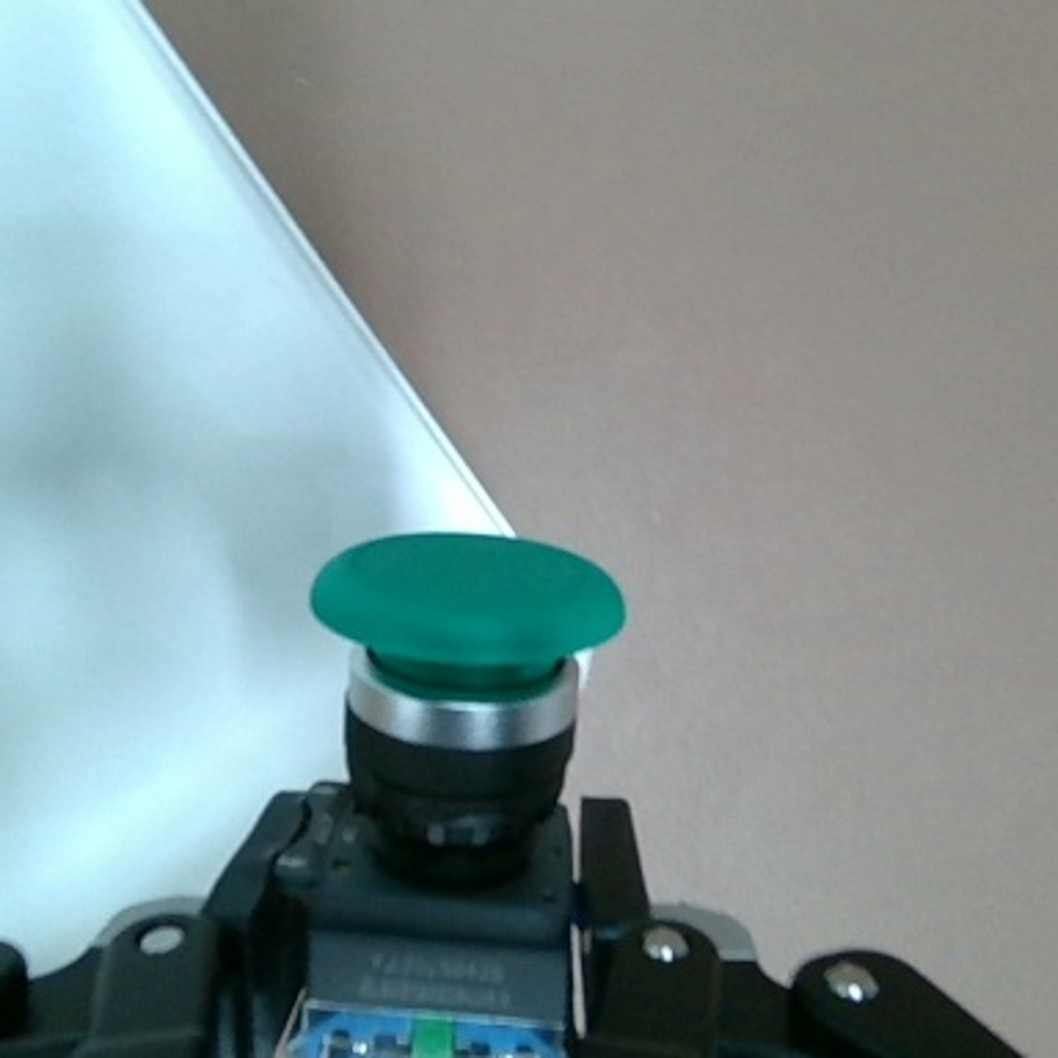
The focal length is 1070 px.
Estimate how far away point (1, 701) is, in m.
0.260
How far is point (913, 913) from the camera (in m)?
0.333
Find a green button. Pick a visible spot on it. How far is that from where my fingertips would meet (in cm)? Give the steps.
Where the fingertips would meet: at (454, 860), depth ~ 16.4 cm
Green button: at (458, 613), depth ~ 13.0 cm
Forward = object depth - fingertip depth = 13.0 - 16.4 = -3.4 cm
Right of the fingertips ~ 0.3 cm
Down from the fingertips ~ -4.3 cm
Total distance = sqrt(forward**2 + right**2 + down**2) = sqrt((-3.4)**2 + 0.3**2 + (-4.3)**2) = 5.5 cm
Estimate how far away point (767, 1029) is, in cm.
10.9
